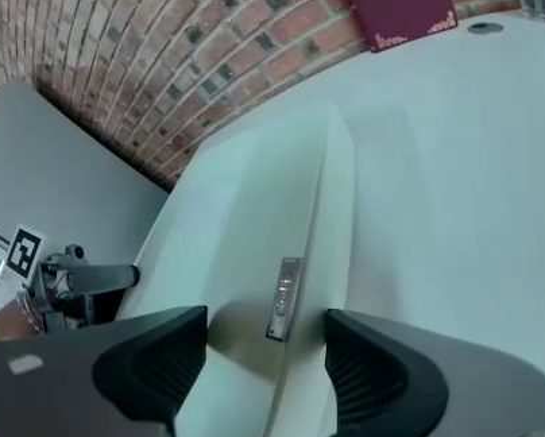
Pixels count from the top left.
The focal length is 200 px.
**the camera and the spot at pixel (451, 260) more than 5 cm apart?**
Yes

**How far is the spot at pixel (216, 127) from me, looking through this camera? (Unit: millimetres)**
557 mm

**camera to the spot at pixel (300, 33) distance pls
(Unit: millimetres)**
301 mm

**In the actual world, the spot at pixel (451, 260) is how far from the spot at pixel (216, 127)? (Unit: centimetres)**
60.9 cm

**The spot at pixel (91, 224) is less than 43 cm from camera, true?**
No

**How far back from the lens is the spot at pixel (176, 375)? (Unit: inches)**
2.6 in

